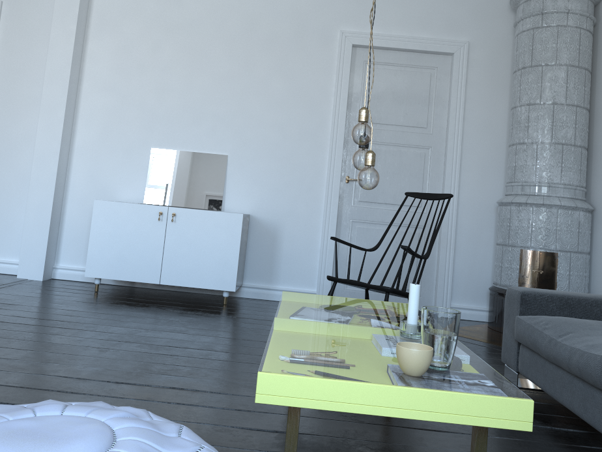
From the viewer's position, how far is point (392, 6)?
16.7ft

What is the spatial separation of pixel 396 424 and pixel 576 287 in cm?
279

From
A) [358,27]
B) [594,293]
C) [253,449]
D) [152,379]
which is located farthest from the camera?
[358,27]

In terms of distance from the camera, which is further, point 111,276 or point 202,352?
point 111,276

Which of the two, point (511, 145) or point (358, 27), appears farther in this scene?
point (358, 27)

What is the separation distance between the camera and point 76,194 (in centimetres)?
514

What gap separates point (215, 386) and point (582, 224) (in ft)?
10.7

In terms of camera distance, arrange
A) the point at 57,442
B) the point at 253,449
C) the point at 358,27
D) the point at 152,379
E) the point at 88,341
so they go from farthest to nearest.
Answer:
1. the point at 358,27
2. the point at 88,341
3. the point at 152,379
4. the point at 253,449
5. the point at 57,442

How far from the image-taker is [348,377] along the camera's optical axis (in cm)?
823

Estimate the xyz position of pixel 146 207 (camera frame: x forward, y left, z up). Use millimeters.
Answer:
(4572, 1234, 152)

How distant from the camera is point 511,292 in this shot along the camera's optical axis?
310cm

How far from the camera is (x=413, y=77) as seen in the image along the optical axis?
5153 mm

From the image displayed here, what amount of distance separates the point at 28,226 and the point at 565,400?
14.1 feet

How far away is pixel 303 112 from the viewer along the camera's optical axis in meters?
5.11

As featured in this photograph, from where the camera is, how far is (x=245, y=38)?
16.7 feet

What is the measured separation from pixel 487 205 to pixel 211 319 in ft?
8.70

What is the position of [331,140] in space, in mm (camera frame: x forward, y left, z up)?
(5084, -271, 763)

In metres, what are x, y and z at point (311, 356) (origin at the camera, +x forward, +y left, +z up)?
(7.72, -0.14, -1.69)

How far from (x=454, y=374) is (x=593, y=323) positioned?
578 cm

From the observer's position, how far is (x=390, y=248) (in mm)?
5177

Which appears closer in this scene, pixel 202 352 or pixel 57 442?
pixel 57 442

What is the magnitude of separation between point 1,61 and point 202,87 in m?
1.88

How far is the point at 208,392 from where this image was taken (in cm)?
242
